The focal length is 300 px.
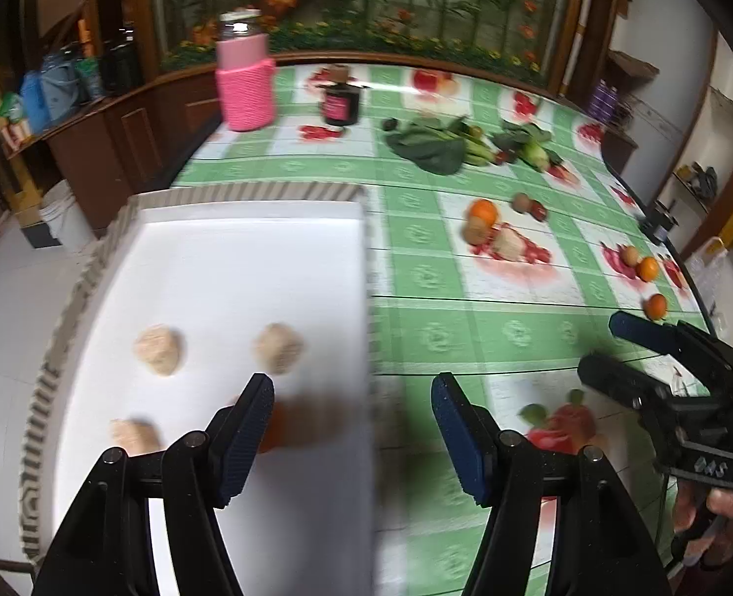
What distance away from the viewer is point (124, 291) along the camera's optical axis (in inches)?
7.65

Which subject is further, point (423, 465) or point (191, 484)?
point (423, 465)

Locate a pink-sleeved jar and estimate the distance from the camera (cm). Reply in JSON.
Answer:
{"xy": [245, 74], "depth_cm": 29.6}

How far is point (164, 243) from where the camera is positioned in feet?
0.75

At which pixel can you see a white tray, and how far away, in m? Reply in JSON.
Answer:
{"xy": [249, 251], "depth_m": 0.230}

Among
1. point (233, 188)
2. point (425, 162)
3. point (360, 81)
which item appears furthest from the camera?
point (360, 81)

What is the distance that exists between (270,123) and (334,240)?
284mm

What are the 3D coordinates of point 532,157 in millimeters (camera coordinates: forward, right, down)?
(373, 252, -210)

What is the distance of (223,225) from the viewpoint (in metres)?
0.24

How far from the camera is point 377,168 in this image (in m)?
0.32

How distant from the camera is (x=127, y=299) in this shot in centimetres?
19.1

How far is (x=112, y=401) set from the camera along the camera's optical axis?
0.470 feet

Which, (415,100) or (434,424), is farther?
(415,100)

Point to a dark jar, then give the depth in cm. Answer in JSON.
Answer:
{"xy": [339, 101], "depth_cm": 35.9}

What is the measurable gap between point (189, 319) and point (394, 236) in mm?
177

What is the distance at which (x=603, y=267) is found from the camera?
274mm

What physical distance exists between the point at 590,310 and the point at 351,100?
0.39 m

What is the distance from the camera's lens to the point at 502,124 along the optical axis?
1.329 ft

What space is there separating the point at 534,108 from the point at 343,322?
0.60m

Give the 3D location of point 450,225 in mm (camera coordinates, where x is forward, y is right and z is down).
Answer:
(275, 80, -68)
